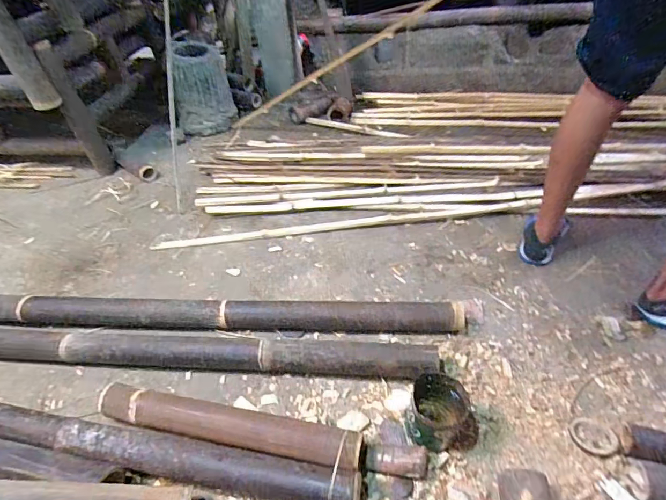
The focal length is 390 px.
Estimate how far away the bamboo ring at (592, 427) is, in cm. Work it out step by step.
Opposite edges: (567, 426), (620, 449)
Physical span ≈ 10.6 cm
Span in the image = √((620 - 567)² + (449 - 426)²) = 58 px
Distance from the camera = focal length × physical span / span in the image = 390 × 10.6 / 58 = 71.3 cm
